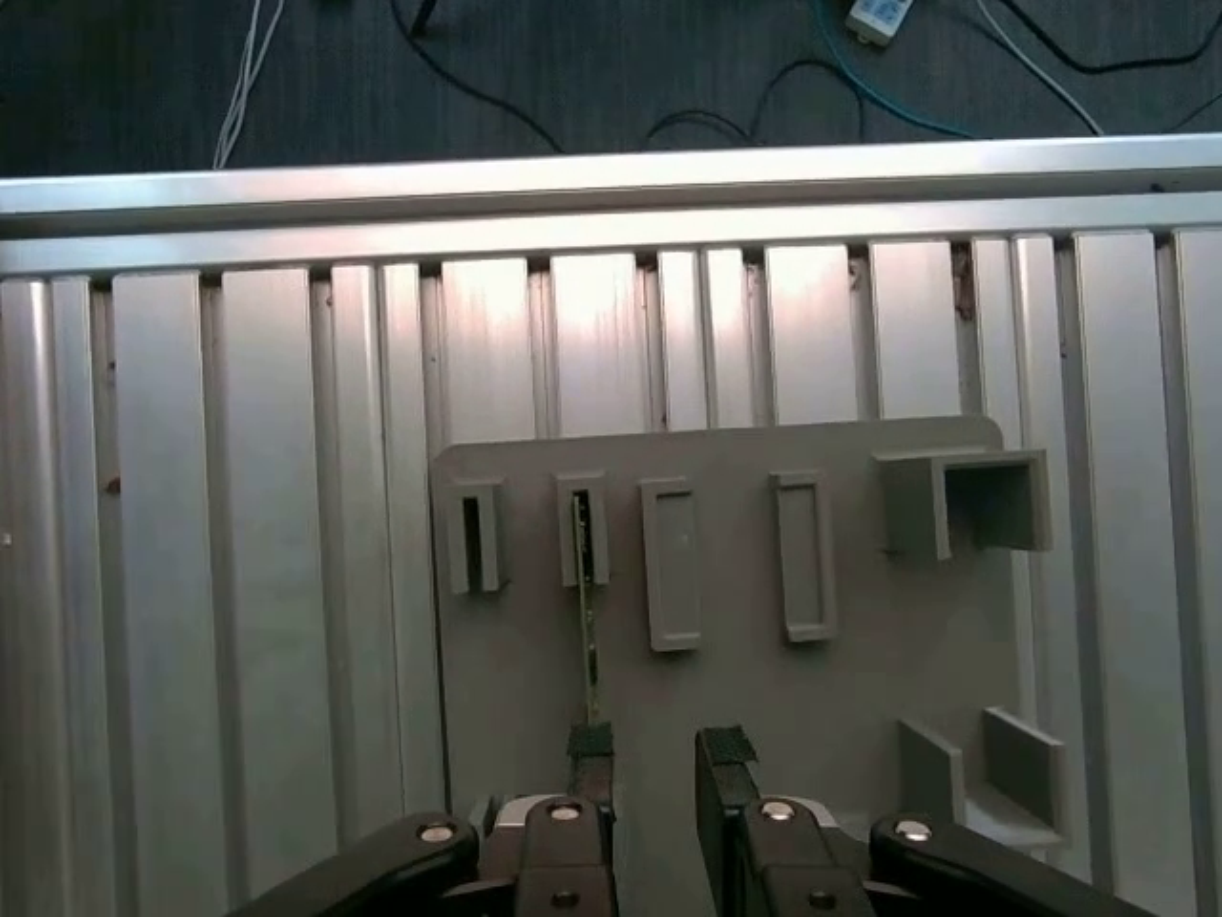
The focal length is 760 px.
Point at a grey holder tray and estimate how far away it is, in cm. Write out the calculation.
Position in the image: (804, 581)
Edges: (446, 686), (1014, 655)
Size in pixels = sqrt((1014 - 446)**2 + (686 - 655)**2) = 569 px
Real size ~ 20.6 cm
Distance = focal length * real size / size in pixels = 760 * 20.6 / 569 = 27.5 cm
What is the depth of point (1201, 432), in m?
0.29
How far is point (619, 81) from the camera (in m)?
1.13
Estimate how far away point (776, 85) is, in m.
1.14
